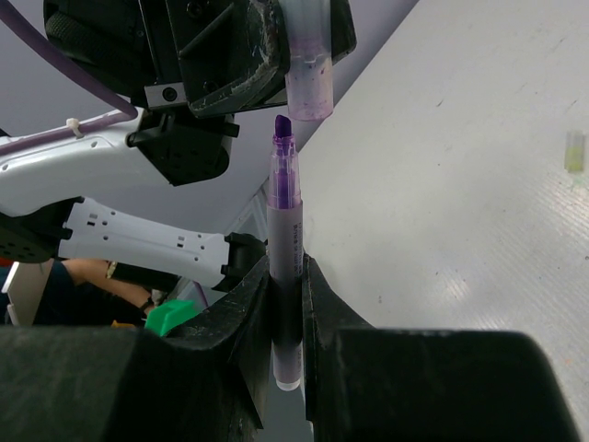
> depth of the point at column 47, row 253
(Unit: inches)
15.3in
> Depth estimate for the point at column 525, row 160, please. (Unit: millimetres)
383mm
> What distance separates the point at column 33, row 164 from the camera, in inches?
11.9in
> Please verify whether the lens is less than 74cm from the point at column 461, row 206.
yes
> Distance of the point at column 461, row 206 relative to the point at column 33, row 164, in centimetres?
43.3cm
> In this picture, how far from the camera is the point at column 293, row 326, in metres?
0.129m
